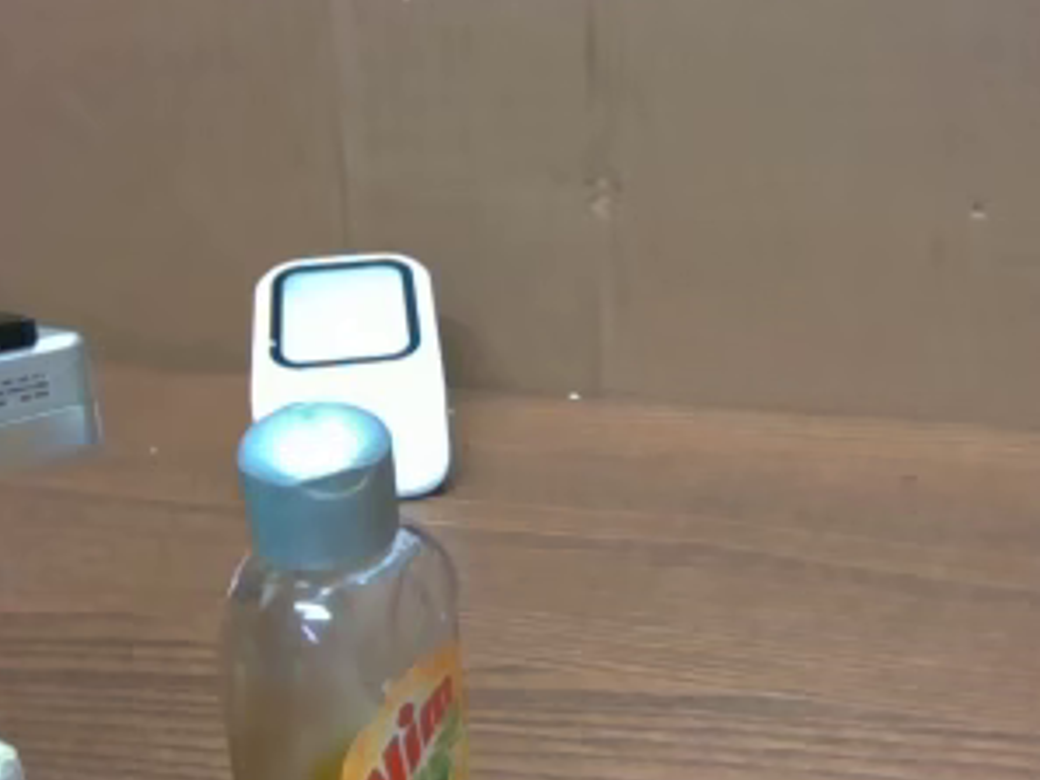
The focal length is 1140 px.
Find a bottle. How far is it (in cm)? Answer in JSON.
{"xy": [344, 680], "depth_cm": 23.4}
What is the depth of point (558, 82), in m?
0.590
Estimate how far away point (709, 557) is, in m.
0.494
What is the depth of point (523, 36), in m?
0.584
